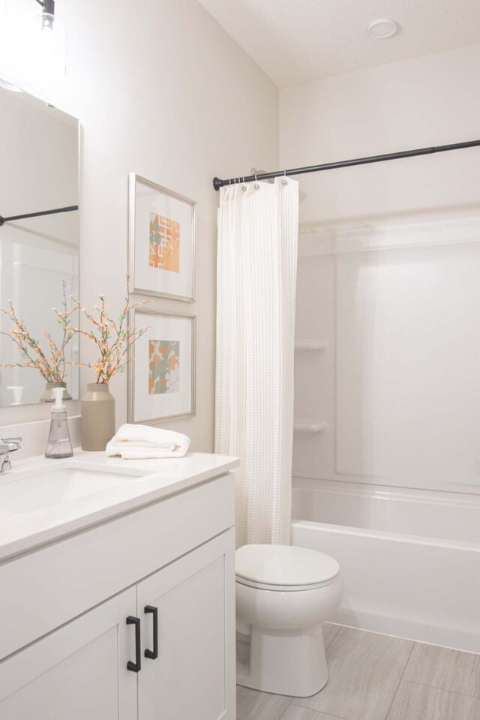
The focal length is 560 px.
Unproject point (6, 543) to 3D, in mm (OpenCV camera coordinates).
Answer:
(-367, 288, 881)

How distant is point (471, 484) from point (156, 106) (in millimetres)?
2252

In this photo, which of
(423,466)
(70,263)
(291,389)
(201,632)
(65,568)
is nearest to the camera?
(65,568)

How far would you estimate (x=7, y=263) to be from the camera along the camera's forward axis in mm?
1510

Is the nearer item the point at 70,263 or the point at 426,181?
the point at 70,263

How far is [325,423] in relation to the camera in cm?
312

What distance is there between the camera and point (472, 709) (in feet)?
5.81

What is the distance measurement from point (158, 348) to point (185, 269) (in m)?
0.37

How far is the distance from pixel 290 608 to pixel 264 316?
1129 millimetres

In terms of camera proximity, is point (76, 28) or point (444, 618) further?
point (444, 618)

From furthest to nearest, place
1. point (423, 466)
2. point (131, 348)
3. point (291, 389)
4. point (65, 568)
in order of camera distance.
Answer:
1. point (423, 466)
2. point (291, 389)
3. point (131, 348)
4. point (65, 568)

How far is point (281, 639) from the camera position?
1882mm

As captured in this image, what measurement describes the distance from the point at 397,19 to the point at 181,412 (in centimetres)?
206

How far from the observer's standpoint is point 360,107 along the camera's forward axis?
3088mm

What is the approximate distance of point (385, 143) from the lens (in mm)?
3029

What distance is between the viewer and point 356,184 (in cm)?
311

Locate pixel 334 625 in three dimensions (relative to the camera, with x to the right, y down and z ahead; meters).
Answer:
(0.40, 1.12, 2.37)

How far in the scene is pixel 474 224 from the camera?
2.80 metres

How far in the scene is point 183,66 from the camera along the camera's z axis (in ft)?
7.63

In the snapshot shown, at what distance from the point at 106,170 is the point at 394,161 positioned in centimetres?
176

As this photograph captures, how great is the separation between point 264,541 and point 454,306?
4.99 feet

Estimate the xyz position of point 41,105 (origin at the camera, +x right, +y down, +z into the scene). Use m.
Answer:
(-0.57, -0.73, 1.61)

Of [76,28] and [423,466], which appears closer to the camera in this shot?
[76,28]
